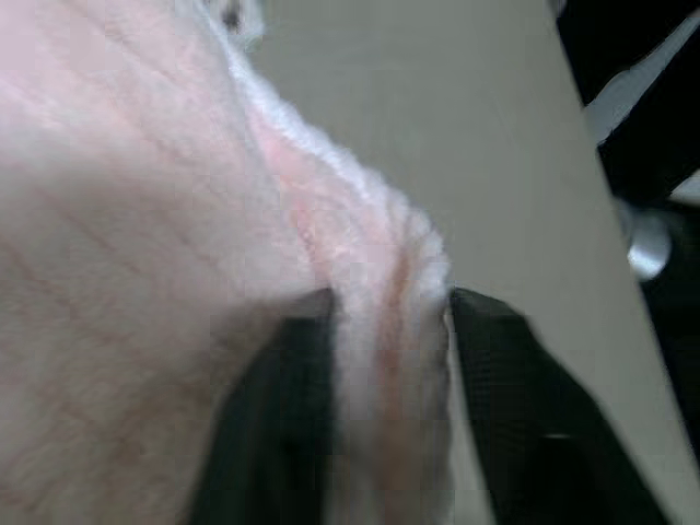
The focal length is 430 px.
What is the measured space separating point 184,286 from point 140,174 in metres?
0.03

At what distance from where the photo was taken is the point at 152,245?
95mm

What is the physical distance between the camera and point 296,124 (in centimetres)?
12.8

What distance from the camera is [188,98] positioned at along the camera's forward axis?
0.11 metres

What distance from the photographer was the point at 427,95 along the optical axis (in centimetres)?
14.0

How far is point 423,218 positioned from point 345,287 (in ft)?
0.11

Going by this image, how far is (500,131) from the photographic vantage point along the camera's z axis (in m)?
0.14

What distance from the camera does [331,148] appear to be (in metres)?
0.13

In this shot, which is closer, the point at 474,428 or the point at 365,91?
the point at 474,428

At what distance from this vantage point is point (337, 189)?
0.12 meters

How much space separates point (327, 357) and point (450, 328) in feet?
0.11

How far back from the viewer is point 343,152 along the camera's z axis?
13.0 cm

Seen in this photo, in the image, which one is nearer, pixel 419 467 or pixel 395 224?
pixel 419 467

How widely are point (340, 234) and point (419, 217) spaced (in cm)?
2.5

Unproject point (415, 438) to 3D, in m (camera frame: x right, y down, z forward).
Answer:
(0.014, 0.037, 0.091)

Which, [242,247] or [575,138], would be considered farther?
[575,138]

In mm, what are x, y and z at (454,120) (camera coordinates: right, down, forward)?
(33, -46, 137)

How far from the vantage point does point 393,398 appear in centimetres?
9.5

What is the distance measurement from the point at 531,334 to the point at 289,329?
4.6 cm

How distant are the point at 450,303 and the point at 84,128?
3.78 inches

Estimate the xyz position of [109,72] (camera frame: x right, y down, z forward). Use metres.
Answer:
(-0.059, -0.047, 0.105)
